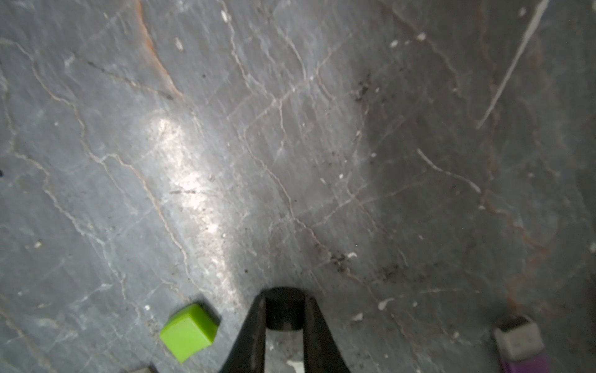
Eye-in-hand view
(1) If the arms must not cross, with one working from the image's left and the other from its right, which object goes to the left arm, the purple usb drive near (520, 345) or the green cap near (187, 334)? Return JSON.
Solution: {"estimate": "the green cap"}
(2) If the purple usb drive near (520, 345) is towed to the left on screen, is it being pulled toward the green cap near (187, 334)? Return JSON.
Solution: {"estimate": "yes"}
